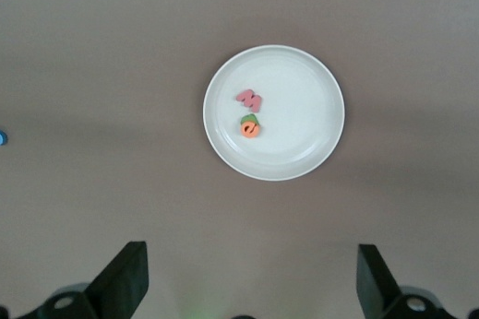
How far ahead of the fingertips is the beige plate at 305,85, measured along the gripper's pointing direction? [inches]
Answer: 14.0 in
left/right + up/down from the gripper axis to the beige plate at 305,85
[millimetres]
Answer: 51 mm right, 72 mm up
